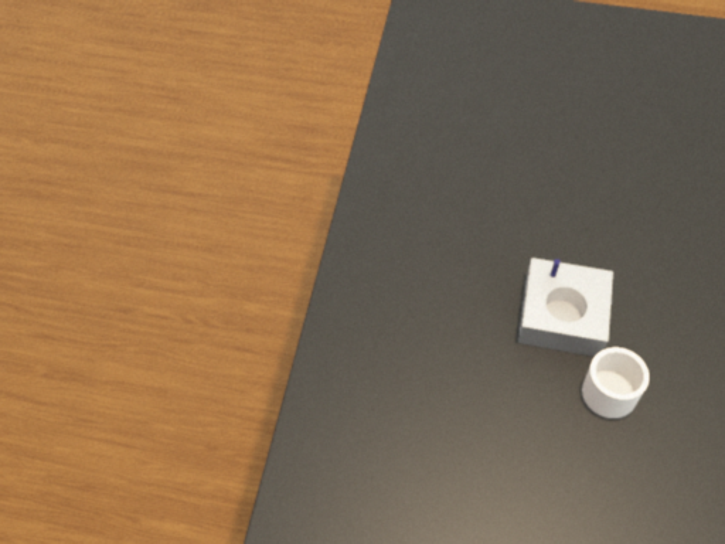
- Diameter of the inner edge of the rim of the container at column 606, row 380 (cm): 4.8
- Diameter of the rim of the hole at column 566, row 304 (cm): 4.4
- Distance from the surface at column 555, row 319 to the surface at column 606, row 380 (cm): 8.2
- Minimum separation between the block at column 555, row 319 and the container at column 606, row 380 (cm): 1.4
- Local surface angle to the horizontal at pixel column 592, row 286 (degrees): 0
